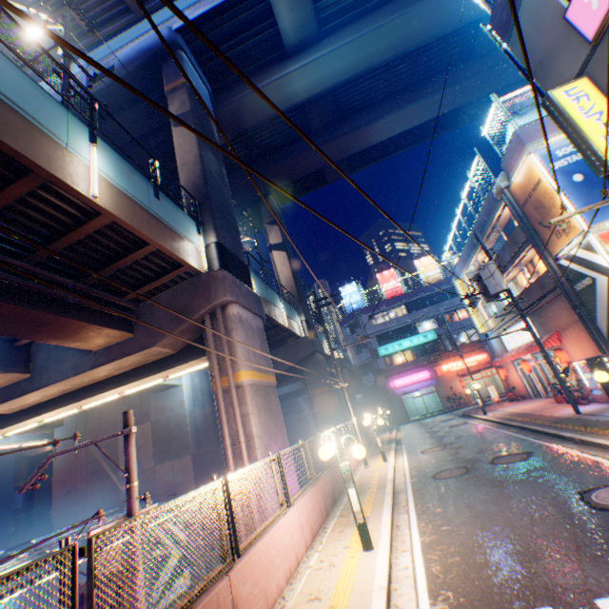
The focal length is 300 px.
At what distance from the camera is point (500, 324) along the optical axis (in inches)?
949

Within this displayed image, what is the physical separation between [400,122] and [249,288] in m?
22.3

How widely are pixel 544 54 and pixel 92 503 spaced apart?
109 ft

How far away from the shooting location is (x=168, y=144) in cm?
2280

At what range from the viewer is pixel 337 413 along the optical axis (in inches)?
960

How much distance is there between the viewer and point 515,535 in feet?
18.8

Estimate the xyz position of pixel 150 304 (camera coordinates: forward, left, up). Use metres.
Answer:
(12.54, 6.33, 0.02)

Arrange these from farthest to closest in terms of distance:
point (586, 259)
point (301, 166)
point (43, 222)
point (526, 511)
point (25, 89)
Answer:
point (301, 166), point (586, 259), point (43, 222), point (25, 89), point (526, 511)

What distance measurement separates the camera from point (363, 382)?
42344 millimetres

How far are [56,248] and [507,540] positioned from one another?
1290 centimetres

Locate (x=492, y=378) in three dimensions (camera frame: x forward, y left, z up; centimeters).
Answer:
(3956, -2442, -958)

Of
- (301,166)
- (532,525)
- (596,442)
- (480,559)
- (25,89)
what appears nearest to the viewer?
(480,559)

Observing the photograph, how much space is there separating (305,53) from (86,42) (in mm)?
12915

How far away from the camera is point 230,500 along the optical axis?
5.04 m

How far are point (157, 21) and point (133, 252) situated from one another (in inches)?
718

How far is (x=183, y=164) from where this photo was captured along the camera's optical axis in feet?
50.0

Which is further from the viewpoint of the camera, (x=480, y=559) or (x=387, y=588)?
(x=480, y=559)

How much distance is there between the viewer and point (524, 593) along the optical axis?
4.23 metres

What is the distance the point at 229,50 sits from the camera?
1995 centimetres

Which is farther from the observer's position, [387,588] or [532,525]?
[532,525]

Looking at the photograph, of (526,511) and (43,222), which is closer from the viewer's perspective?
(526,511)

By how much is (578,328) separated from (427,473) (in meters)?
11.0

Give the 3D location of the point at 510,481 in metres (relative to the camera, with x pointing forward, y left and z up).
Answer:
(8.52, -5.76, -4.94)
